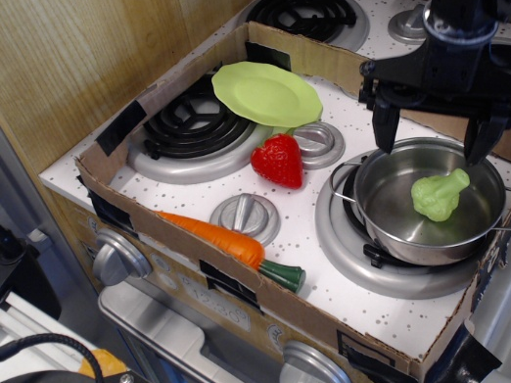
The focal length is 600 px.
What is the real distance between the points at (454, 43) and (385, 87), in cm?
6.5
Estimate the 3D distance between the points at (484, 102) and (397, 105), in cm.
5.3
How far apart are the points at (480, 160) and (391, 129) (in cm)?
6.2
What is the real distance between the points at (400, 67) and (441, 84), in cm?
2.9
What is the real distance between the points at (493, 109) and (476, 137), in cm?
2.3
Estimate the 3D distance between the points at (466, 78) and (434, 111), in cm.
4.0
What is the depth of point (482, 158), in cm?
38.4
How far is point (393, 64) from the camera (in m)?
0.361
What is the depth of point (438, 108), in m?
0.369
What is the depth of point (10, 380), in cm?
27.1
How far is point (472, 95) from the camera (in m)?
0.347
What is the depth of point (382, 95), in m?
0.364
